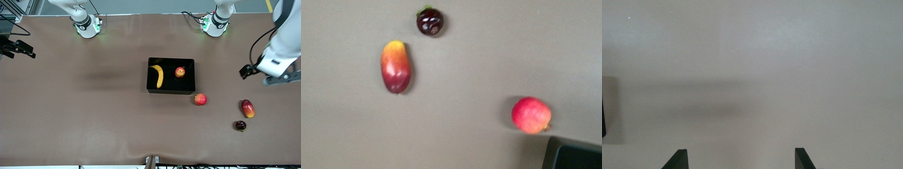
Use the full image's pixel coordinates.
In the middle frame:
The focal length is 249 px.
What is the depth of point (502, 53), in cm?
56.0
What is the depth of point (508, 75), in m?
0.56
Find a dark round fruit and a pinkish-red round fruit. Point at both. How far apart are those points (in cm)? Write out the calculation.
Dark round fruit: pixel (429, 22), depth ≈ 53.2 cm
Pinkish-red round fruit: pixel (531, 114), depth ≈ 49.4 cm
Gap across the image ≈ 28.5 cm
Depth gap = 53.2 - 49.4 = 3.8 cm
Total distance = √(gap across the image² + depth gap²) = √(28.5² + 3.8²) = 28.8 cm
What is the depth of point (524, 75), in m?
0.56
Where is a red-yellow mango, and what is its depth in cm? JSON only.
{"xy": [395, 65], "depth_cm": 55.0}
